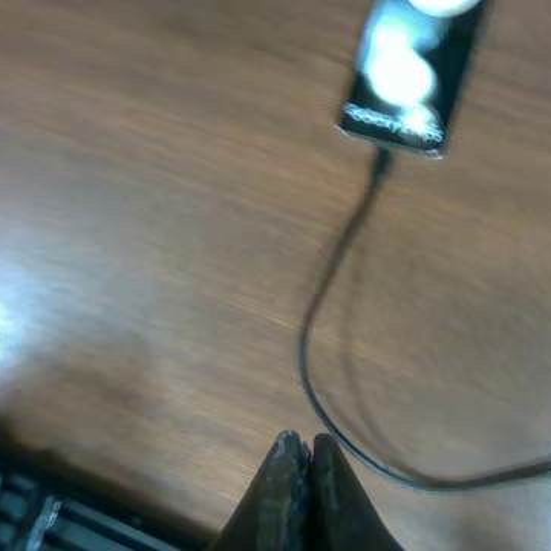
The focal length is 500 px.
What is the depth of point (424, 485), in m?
0.31
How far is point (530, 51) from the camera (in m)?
0.31
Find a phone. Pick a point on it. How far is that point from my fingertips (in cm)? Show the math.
Where the fingertips would meet: at (309, 456), depth ~ 9.5 cm
Phone: at (423, 32), depth ~ 32.0 cm
Forward = object depth - fingertip depth = 32.0 - 9.5 = 22.5 cm
Right of the fingertips ~ 7.3 cm
Down from the fingertips ~ -19.1 cm
Distance = sqrt(forward**2 + right**2 + down**2) = sqrt(22.5**2 + 7.3**2 + (-19.1)**2) = 30.4 cm
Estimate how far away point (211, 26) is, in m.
0.35
